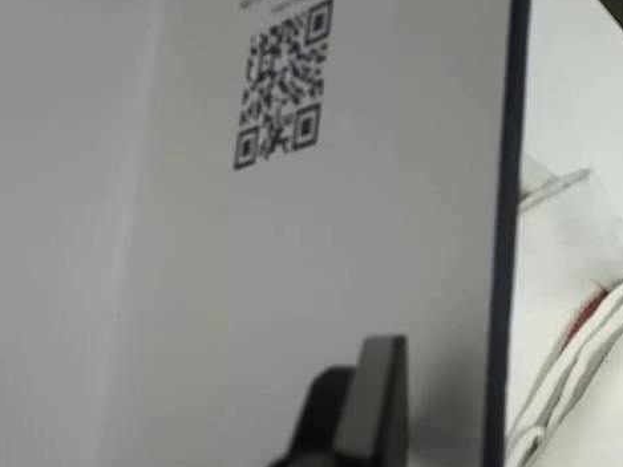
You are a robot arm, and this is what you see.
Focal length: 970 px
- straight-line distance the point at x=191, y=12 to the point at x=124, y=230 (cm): 6.3
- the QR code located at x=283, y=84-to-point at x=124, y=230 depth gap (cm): 5.2
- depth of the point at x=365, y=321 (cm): 18.8
